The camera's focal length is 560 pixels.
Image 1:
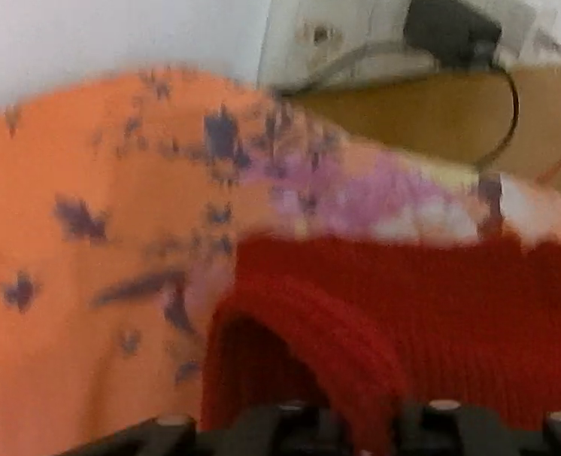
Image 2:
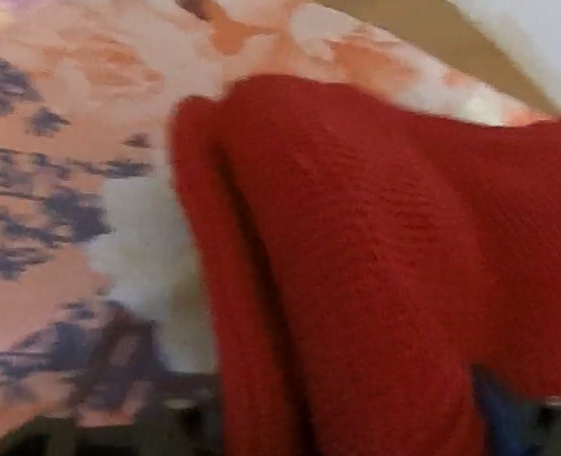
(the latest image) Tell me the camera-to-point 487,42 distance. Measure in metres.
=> 0.553
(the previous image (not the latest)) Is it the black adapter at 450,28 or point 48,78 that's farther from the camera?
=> black adapter at 450,28
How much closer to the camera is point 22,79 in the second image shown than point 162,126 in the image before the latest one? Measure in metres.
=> 0.066
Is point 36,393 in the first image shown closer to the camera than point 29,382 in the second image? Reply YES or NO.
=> NO
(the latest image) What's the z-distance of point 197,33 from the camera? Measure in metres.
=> 0.316
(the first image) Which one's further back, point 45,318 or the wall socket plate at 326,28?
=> wall socket plate at 326,28
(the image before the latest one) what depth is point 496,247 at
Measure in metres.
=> 0.309
